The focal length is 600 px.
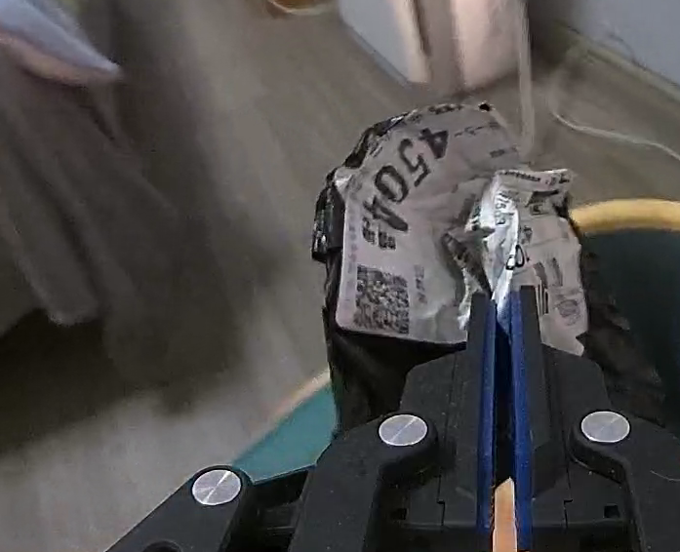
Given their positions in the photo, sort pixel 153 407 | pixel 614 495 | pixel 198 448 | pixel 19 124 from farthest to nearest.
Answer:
pixel 153 407, pixel 198 448, pixel 19 124, pixel 614 495

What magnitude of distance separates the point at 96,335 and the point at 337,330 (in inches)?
32.33

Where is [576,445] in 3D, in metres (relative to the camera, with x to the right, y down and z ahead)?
(0.031, 0.025, 0.077)

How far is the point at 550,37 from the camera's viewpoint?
0.960m

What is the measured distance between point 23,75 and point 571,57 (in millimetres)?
854

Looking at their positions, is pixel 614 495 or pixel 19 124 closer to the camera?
pixel 614 495

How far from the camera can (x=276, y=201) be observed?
3.091 ft

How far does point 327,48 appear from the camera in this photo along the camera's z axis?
125.2 cm

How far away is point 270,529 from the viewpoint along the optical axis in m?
0.077

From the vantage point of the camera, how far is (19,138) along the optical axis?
56.9cm

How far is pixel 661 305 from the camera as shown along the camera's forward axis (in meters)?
0.430

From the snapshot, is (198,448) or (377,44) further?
(377,44)

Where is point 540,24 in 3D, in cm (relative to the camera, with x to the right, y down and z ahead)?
(35.3, -45.5, 97.6)

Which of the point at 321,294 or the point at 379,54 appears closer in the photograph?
the point at 321,294

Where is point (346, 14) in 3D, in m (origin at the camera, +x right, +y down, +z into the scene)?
(-0.003, -0.532, 1.159)

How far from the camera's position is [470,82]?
0.989 meters

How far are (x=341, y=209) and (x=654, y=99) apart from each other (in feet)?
2.750

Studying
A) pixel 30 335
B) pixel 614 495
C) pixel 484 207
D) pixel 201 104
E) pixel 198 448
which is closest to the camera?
pixel 614 495

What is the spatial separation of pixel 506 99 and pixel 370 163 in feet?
2.950

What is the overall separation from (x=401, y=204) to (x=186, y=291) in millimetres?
768

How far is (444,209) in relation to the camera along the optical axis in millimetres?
139

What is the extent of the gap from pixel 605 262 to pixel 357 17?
854 millimetres

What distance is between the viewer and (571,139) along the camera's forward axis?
2.762 feet
